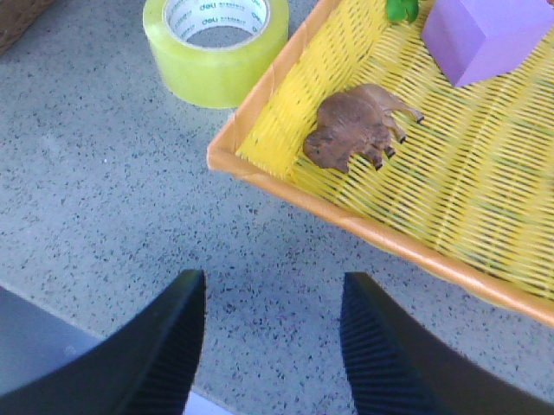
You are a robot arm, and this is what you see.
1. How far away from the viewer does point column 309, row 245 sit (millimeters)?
287 millimeters
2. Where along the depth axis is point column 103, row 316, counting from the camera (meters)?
0.265 meters
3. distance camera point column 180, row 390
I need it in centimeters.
6.7 centimeters
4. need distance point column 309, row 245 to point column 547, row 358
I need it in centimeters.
15.7 centimeters
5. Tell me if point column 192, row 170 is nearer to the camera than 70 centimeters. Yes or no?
yes
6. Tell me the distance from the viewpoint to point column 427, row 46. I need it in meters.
0.360 meters
